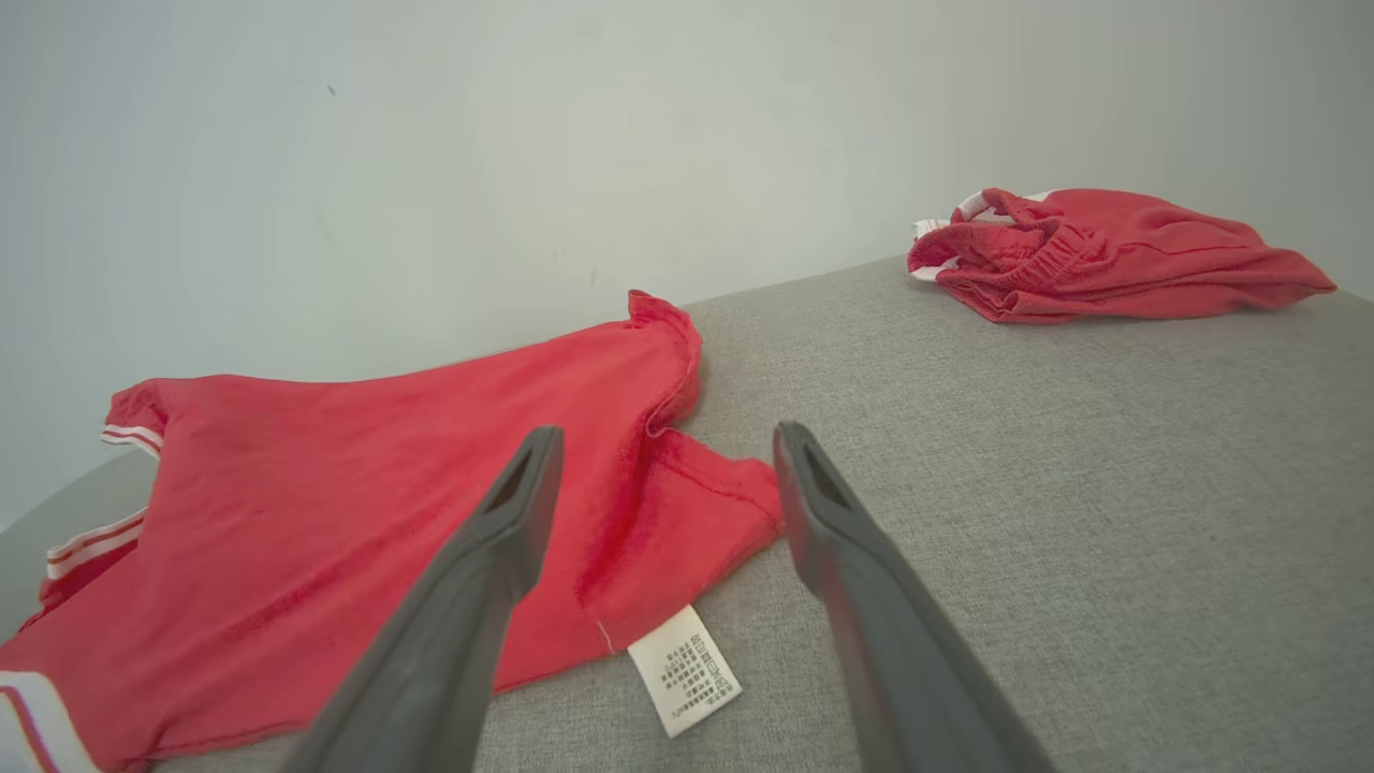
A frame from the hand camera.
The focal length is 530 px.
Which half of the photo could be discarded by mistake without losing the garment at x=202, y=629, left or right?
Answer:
right
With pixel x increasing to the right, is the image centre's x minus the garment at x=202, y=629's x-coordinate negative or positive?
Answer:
positive
